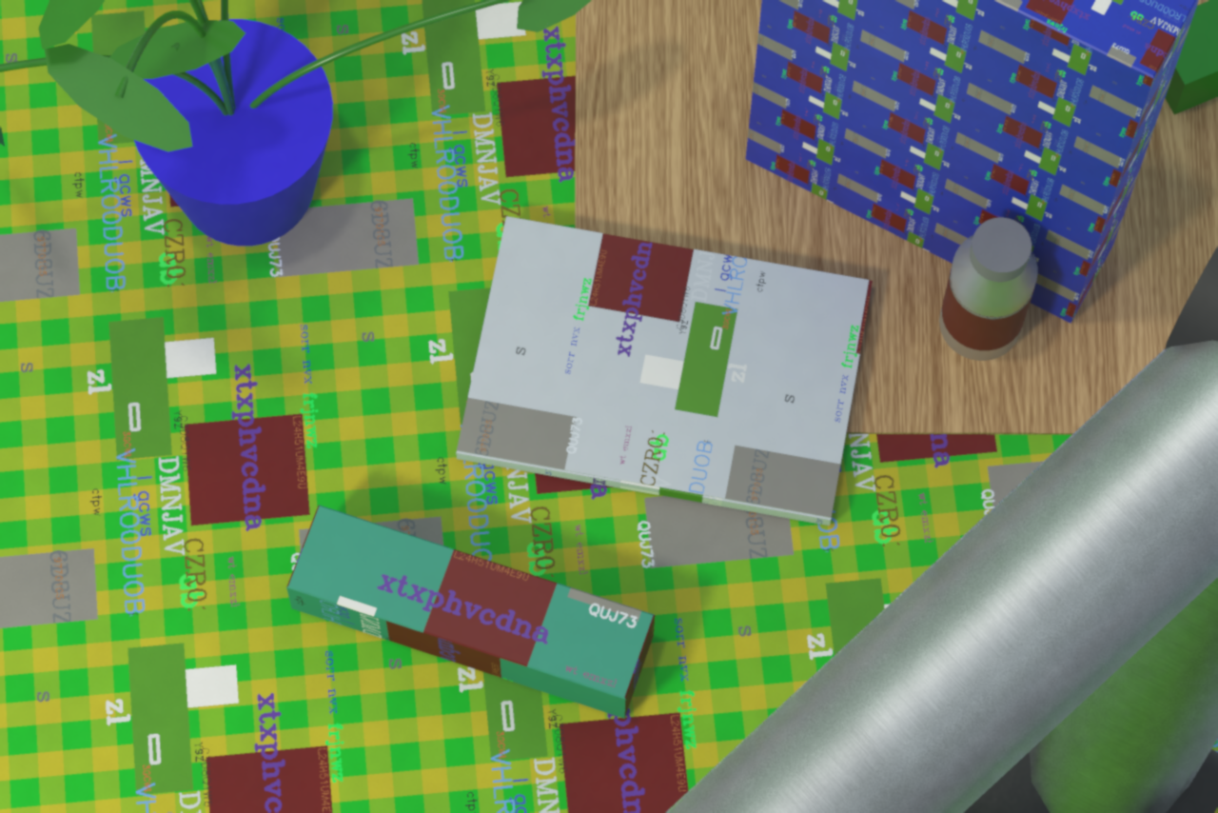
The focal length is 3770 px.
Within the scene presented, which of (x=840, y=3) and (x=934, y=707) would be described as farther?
(x=840, y=3)

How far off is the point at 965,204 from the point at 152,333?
0.435 m

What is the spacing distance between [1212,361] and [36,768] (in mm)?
750

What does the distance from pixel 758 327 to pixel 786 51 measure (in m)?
0.170

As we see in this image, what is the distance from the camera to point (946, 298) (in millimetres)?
1964

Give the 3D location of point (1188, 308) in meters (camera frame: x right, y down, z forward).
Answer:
(0.218, -0.037, 1.415)

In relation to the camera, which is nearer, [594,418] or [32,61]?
[32,61]

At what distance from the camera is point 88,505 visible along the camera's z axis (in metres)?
1.966

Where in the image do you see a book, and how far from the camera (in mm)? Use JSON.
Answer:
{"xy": [665, 370], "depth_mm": 1981}

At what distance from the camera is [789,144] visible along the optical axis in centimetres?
198.5

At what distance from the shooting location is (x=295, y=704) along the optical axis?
1.930 meters

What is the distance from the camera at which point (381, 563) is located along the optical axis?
1917 mm

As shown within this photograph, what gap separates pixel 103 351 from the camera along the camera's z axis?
78.57 inches

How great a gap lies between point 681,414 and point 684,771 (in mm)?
189

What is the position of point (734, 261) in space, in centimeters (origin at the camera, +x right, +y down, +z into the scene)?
(6.7, -7.7, 200.2)

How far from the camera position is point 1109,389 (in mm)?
1990

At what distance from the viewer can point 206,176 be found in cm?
192.8

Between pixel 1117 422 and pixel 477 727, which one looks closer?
pixel 1117 422

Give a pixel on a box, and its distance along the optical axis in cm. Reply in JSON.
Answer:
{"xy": [471, 611], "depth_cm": 190.8}
